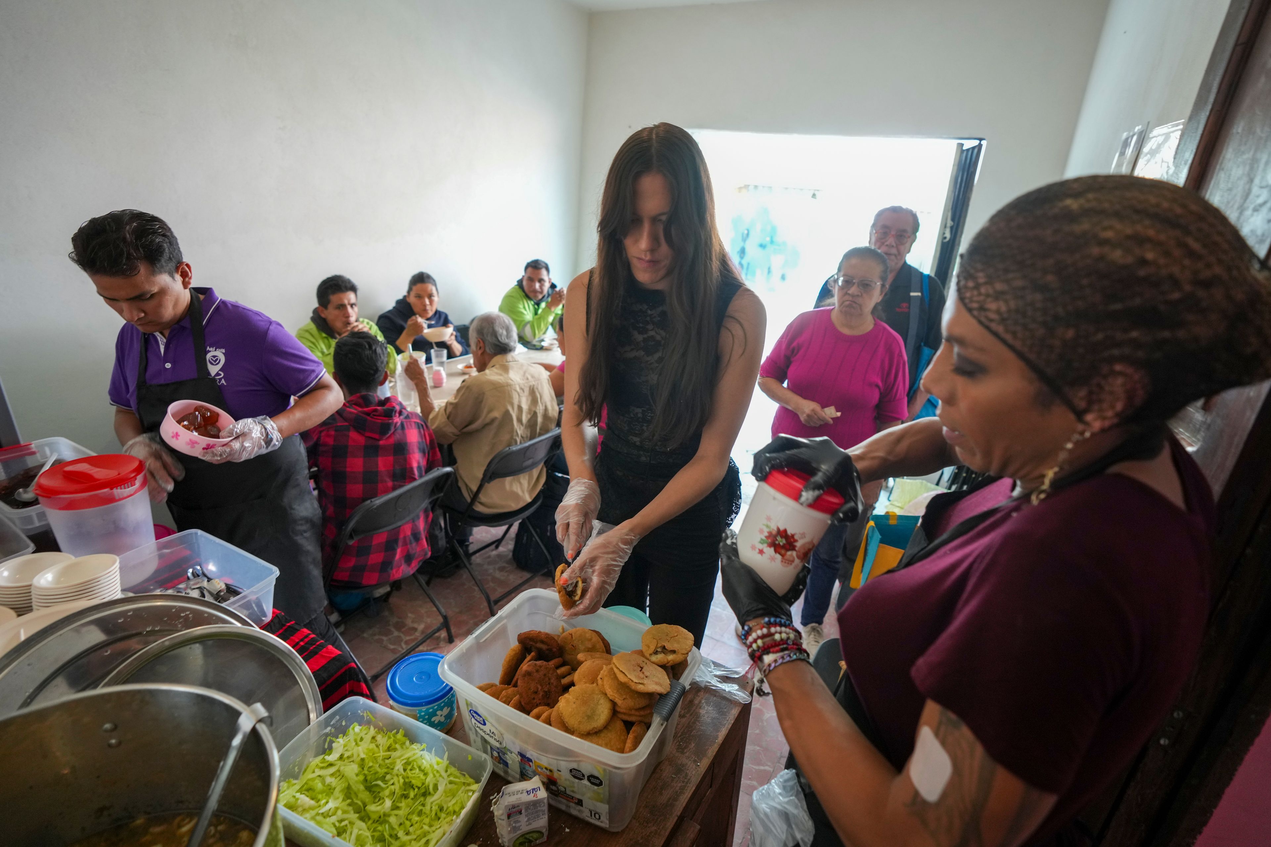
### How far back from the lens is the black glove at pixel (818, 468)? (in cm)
91.7 cm.

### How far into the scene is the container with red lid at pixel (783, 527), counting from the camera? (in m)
0.915 m.

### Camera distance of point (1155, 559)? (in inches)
23.1 in.

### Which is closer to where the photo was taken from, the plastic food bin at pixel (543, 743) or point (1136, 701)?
Point (1136, 701).

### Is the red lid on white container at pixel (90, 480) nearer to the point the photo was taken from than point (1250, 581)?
No.

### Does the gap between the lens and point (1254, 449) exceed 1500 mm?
No.

